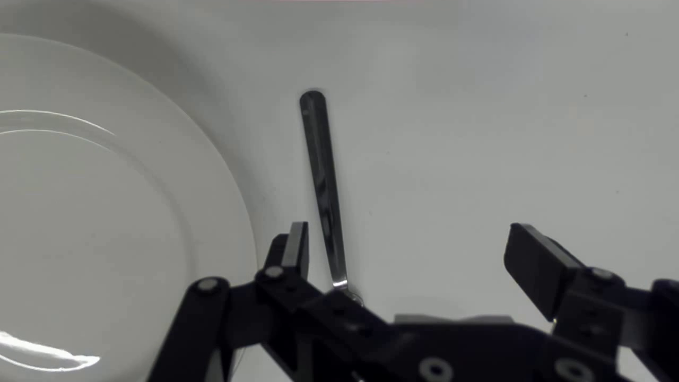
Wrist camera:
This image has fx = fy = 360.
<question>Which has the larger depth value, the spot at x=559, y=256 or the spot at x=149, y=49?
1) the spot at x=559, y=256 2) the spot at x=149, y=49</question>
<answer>2</answer>
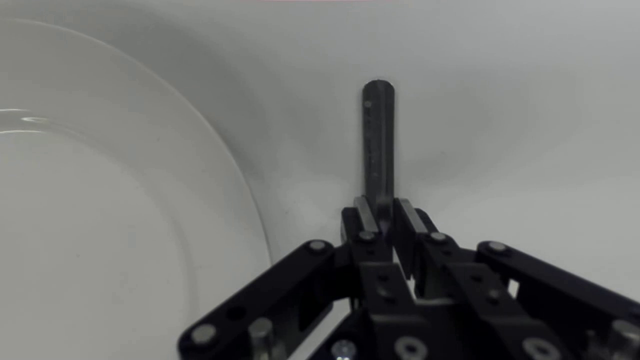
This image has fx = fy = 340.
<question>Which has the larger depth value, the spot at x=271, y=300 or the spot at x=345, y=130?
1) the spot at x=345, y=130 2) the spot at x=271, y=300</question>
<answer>1</answer>
